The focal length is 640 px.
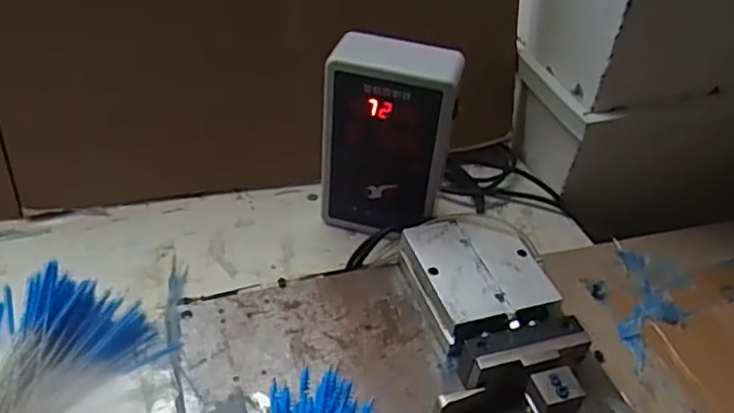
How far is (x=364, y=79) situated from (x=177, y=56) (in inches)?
8.60

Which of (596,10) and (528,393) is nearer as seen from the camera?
(528,393)

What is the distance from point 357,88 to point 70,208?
12.31 inches

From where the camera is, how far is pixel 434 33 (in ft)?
2.156

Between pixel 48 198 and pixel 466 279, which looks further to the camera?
pixel 48 198

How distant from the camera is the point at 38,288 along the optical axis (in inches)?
19.43

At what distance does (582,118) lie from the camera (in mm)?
628

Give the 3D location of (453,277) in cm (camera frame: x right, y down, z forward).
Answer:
(7.1, 5.8, 52.1)

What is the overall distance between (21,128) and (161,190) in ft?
0.447

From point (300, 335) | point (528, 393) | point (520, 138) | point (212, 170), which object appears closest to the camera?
point (528, 393)

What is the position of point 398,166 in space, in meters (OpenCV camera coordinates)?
(0.028, -0.035, 0.570)

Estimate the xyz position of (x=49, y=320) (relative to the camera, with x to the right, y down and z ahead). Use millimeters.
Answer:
(-238, 86, 481)

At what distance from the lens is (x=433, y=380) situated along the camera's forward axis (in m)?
0.493

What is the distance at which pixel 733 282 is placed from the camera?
610 millimetres

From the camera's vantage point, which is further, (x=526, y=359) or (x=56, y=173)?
(x=56, y=173)

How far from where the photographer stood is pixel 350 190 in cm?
60.1

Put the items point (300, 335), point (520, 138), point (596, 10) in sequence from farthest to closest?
point (520, 138), point (596, 10), point (300, 335)

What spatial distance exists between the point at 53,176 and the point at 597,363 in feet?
1.704

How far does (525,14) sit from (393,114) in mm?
254

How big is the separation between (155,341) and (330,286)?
15.0 centimetres

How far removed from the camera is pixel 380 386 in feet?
1.582

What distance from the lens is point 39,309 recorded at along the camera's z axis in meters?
0.483

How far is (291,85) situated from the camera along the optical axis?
0.664 meters
